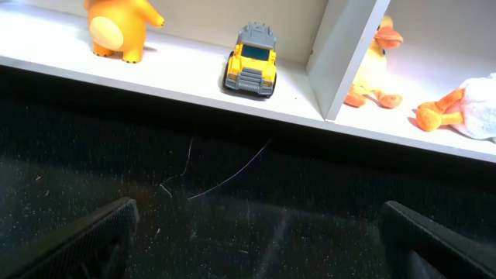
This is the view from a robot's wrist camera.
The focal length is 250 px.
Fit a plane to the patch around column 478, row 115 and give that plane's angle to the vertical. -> 16 deg
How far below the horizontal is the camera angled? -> 37 deg
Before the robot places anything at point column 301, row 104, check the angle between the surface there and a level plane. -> 0 deg
